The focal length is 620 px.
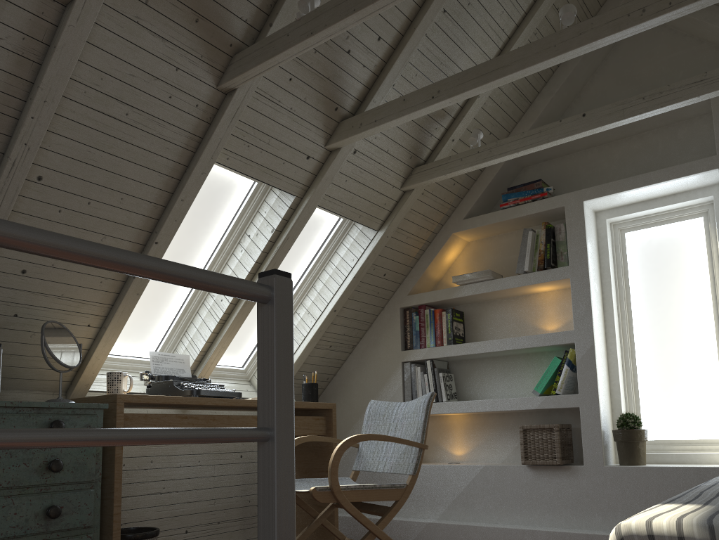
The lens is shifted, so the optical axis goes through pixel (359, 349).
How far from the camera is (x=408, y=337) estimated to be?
12.2ft

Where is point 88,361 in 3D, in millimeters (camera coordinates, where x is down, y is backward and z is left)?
(46, -2667, 1172)

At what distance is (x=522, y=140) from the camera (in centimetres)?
279

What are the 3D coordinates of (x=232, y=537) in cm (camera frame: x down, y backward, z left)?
(104, -342, 70)

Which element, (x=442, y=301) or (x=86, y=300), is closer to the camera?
(x=86, y=300)

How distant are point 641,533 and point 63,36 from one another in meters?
1.97

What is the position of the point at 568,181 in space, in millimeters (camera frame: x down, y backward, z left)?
(-931, -3401, -1150)

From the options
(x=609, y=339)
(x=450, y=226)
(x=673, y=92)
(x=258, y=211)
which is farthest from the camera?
(x=450, y=226)

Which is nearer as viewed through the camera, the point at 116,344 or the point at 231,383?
the point at 116,344

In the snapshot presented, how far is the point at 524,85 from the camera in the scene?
3.22 metres

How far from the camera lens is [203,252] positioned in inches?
119

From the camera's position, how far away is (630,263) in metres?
3.32

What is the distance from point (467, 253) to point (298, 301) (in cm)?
106

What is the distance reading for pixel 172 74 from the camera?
210 centimetres

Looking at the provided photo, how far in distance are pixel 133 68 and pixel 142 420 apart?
4.25 ft

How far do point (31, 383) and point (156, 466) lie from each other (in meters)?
0.75

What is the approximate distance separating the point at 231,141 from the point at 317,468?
179 centimetres

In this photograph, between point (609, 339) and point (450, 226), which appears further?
point (450, 226)

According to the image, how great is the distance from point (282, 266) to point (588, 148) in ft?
5.85

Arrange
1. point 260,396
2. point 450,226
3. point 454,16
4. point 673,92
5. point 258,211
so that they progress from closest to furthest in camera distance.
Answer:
point 260,396
point 673,92
point 454,16
point 258,211
point 450,226

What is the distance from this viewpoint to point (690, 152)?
3041mm

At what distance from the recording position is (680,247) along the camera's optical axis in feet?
10.4

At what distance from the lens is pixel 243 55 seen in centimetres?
215
